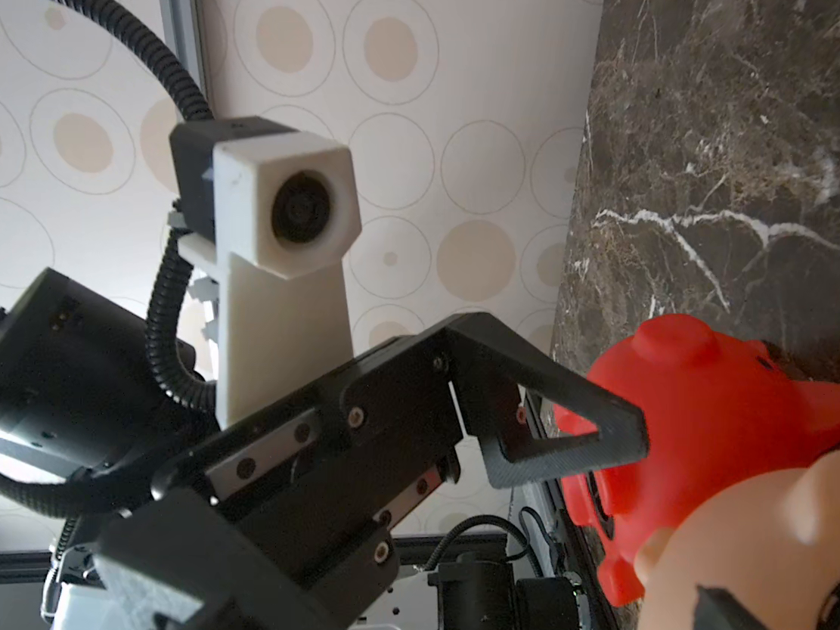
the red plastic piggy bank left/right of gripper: Right
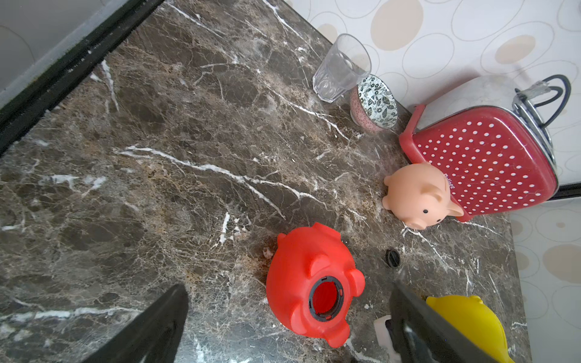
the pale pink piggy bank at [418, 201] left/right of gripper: Right
